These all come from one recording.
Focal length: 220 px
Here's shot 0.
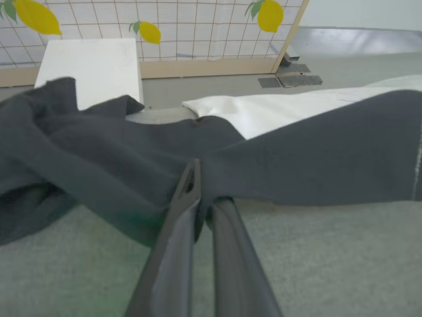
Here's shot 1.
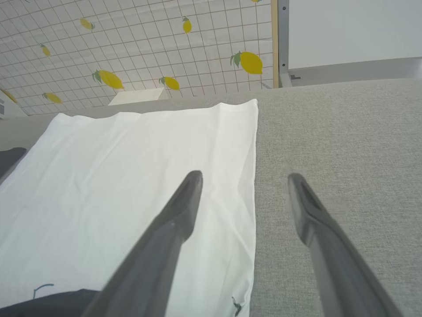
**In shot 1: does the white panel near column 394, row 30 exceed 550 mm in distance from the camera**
Yes

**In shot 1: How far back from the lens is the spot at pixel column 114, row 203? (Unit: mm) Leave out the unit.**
238

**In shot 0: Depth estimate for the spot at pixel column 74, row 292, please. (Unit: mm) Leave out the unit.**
99

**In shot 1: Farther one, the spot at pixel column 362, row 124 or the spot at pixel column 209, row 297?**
spot at pixel column 362, row 124

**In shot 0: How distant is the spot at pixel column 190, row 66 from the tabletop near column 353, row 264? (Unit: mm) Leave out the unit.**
644

